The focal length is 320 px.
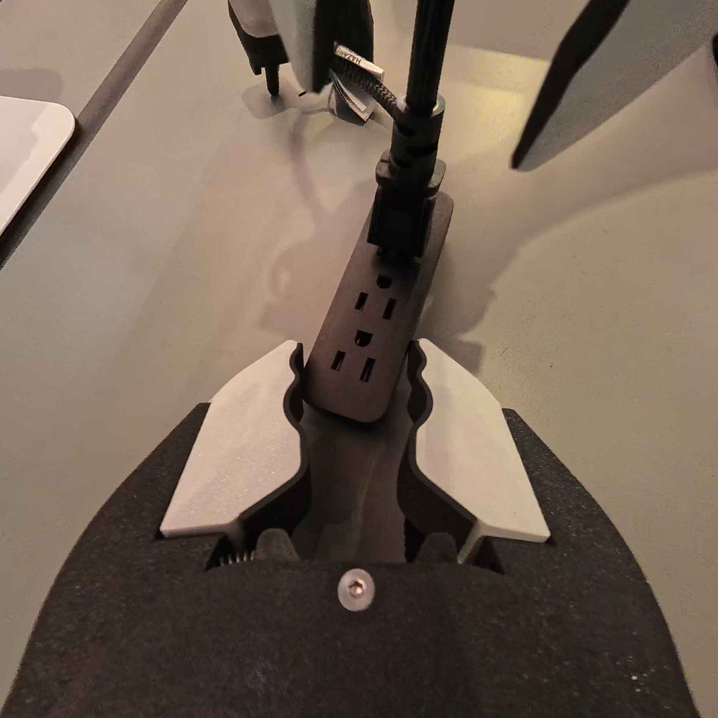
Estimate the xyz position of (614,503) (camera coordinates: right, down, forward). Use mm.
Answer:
(103, 58, 127)

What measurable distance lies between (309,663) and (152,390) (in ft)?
0.506

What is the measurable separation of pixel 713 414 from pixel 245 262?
233mm

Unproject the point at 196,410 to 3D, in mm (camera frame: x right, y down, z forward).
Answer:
(-45, 14, 89)

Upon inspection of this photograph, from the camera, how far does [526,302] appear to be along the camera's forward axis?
0.523 feet

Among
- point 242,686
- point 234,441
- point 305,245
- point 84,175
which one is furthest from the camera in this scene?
point 84,175

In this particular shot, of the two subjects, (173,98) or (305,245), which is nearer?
(305,245)

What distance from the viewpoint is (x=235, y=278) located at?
0.178 metres

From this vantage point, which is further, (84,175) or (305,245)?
(84,175)

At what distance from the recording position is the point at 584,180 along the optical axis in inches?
7.11

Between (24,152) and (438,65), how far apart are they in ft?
0.941

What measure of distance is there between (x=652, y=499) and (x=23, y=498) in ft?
0.898

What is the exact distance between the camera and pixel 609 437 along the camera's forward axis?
136mm

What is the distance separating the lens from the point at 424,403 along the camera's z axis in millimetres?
96

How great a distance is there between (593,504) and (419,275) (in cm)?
10.4

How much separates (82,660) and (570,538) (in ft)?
0.265

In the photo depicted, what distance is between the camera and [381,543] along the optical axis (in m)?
0.129

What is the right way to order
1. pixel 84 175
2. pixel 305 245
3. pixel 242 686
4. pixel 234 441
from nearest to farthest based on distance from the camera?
pixel 242 686, pixel 234 441, pixel 305 245, pixel 84 175

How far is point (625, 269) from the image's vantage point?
0.529 feet

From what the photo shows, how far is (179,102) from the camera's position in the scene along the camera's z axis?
0.229 metres

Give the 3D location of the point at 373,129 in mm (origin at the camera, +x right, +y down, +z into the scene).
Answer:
(9, -146, 206)

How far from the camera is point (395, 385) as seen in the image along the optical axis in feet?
0.426
